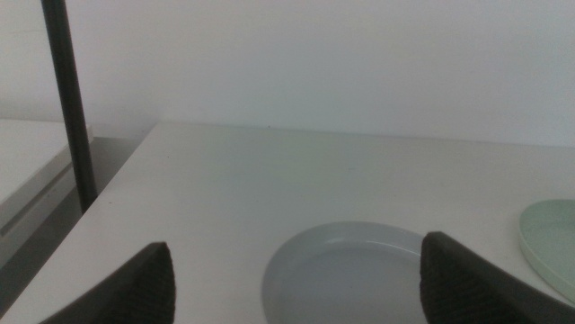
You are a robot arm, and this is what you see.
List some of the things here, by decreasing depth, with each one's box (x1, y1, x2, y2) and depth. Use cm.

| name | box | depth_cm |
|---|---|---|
| green plate | [519, 200, 575, 302] | 44.2 |
| black pole | [41, 0, 97, 212] | 36.5 |
| gray plate | [261, 222, 427, 324] | 35.8 |

